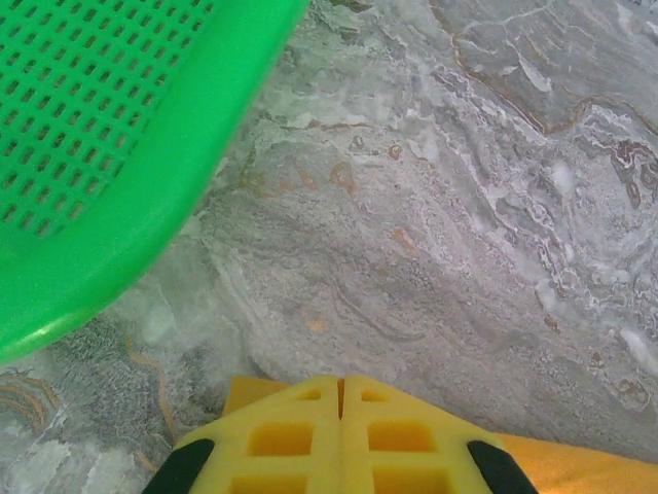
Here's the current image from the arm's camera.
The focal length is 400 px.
Question: Please tell me the depth of the surface at (543, 438) as seen from the camera. I need it in cm.
Answer: 20.2 cm

Question: Find the depth of the surface at (609, 414). I need it in cm.
Answer: 21.5 cm

Question: Distance of the surface at (565, 369) from camera < 30 cm? (Y/N)
Answer: Y

Question: What's the camera's distance to the surface at (607, 64)? I need it in cm.
Answer: 28.0 cm

Question: Relative to the camera, is the surface at (239, 182) nearer than the surface at (337, 37)? (Y/N)
Answer: Y

